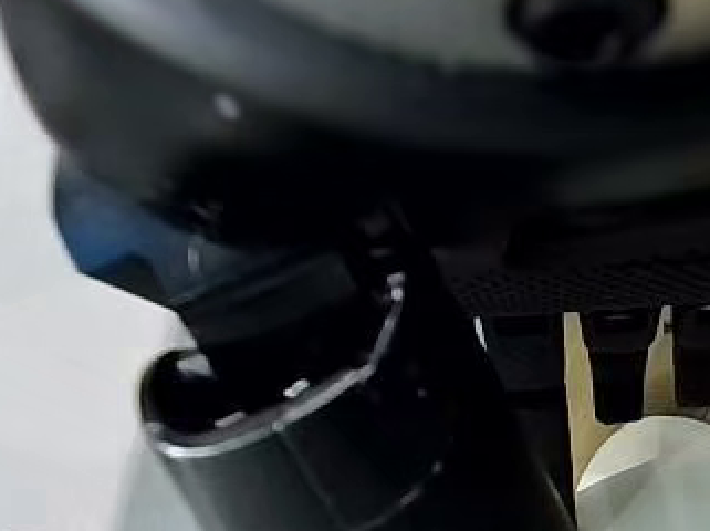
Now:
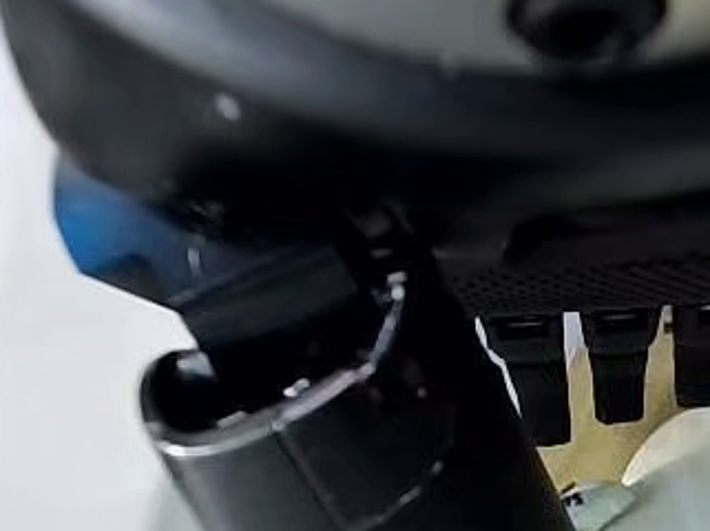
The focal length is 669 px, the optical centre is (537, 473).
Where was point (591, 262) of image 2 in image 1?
on the gripper
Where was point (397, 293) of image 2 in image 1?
on the gripper
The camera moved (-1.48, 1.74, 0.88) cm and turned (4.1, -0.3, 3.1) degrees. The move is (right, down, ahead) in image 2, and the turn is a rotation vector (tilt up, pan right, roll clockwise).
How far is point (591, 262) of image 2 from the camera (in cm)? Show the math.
Same point in image 1: it moves with the camera, so can't triangulate
Depth by eye ≈ 6.5 cm
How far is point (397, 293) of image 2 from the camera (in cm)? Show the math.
Same point in image 1: it moves with the camera, so can't triangulate
Depth by eye ≈ 5.4 cm
